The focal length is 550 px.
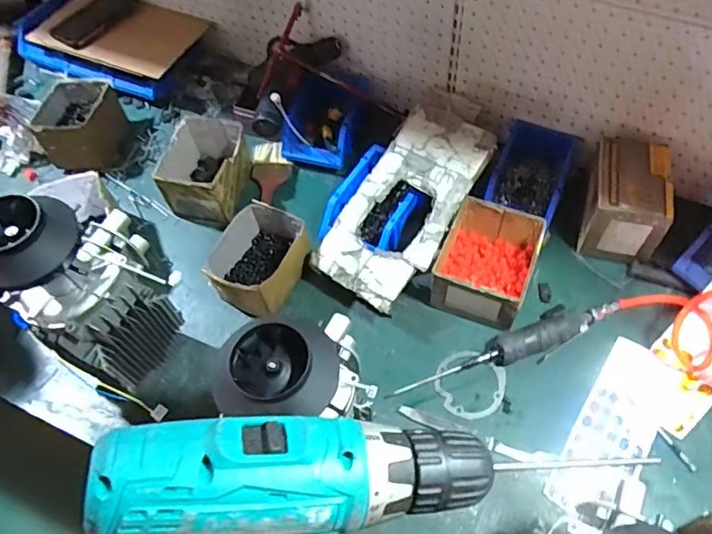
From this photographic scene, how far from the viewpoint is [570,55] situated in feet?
2.62

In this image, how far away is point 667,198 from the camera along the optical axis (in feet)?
2.49

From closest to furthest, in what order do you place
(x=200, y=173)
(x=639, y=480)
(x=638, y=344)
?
(x=639, y=480), (x=638, y=344), (x=200, y=173)

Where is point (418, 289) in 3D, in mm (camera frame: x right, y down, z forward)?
(99, 35, 860)

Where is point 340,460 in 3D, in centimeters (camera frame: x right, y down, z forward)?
(-0.7, 8.7, 24.6)

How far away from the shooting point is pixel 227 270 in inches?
34.82

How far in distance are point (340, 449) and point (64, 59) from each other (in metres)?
1.25

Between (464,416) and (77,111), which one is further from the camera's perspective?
(77,111)

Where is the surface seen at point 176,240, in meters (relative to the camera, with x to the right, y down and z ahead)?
(-0.310, -0.045, 0.978)

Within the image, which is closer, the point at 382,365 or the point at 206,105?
the point at 382,365

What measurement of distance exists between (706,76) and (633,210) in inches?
8.24

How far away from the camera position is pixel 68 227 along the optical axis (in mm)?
596

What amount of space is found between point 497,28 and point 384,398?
582mm

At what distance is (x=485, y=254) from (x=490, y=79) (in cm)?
29.7

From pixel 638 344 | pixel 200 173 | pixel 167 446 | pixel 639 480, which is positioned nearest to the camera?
pixel 167 446

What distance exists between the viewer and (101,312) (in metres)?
0.66

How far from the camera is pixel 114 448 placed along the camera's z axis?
23.0 cm

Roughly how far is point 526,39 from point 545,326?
0.43 metres

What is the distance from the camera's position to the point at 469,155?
0.82 m

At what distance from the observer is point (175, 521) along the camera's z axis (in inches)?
8.92

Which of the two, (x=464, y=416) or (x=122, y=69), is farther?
(x=122, y=69)

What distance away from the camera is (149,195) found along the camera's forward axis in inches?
41.44

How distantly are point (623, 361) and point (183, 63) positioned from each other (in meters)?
0.97
